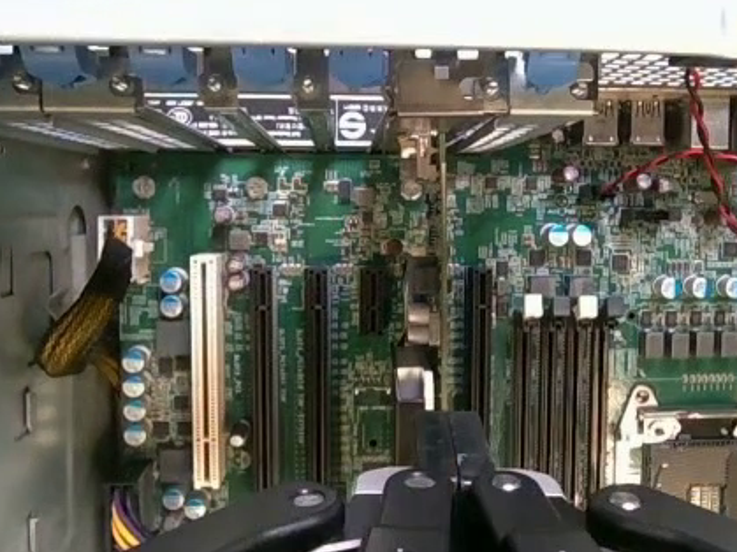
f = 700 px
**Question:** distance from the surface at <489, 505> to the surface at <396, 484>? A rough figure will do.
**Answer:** 16 mm

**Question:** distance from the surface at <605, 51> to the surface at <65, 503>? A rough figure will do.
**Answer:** 220 mm

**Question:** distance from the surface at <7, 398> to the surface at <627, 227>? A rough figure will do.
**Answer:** 221 mm

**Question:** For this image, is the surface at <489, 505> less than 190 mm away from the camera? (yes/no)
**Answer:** yes

